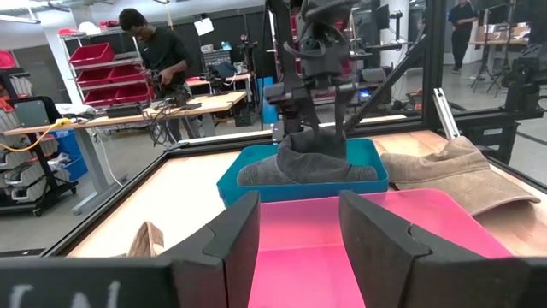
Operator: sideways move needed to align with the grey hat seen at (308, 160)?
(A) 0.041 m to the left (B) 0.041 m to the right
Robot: (B)
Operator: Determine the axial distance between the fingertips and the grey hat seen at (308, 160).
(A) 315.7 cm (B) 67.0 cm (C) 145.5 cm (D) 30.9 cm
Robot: (D)
